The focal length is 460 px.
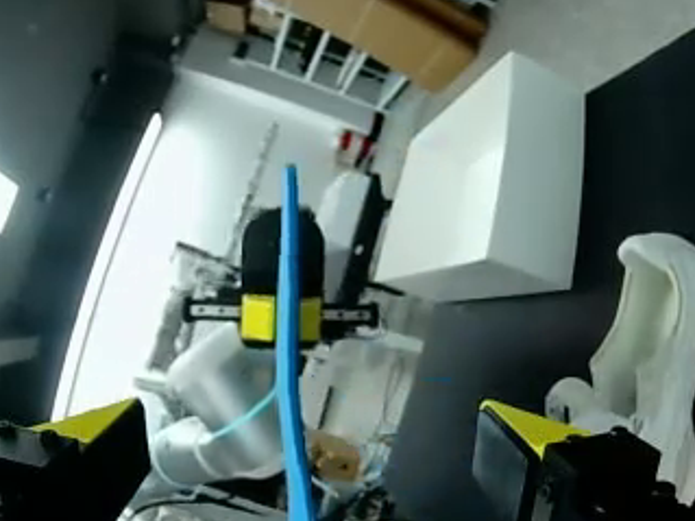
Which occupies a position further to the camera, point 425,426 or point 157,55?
point 157,55

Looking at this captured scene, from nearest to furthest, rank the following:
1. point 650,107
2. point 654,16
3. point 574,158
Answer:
point 650,107
point 574,158
point 654,16

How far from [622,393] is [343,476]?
8.784ft

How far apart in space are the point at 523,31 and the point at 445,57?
3.059 feet

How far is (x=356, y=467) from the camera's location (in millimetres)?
2746

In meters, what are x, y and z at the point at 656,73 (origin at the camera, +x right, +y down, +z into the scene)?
(0.402, -0.233, 0.459)

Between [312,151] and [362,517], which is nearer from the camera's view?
[362,517]

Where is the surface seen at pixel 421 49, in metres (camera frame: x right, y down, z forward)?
(0.607, -1.665, 3.363)

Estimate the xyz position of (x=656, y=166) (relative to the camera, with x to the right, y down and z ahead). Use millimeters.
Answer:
(360, -104, 440)

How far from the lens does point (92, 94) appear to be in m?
4.27

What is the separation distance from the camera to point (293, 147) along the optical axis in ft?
15.95

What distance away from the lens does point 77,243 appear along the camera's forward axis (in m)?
4.28

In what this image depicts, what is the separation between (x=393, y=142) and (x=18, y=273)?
162.25 inches

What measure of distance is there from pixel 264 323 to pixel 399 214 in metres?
0.62

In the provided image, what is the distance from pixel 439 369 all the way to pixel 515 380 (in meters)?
0.23

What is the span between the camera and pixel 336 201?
1.89 m

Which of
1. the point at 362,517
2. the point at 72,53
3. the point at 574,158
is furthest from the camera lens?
the point at 72,53

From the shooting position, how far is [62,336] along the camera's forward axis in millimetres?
4148

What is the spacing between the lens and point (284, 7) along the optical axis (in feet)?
11.37

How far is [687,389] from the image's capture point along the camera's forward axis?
289 mm

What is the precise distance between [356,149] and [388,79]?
87.2cm

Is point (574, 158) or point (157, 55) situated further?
point (157, 55)

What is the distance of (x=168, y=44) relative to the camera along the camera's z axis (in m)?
4.67
